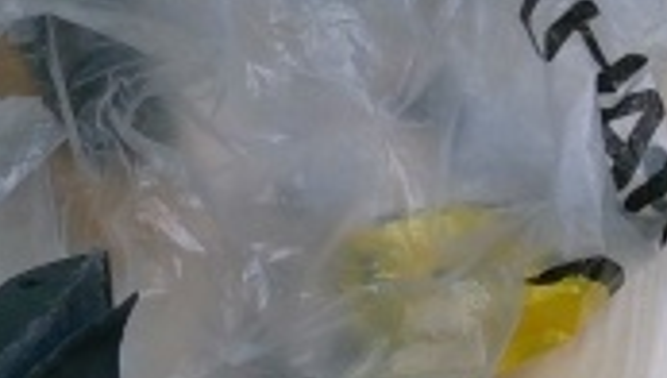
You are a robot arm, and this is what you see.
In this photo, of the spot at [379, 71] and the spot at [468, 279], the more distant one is the spot at [379, 71].
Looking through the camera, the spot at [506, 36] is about 22.6 cm away.
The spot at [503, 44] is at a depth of 22.5 cm.
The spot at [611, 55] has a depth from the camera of 21.3 cm.
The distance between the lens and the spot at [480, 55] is 22.8 cm.
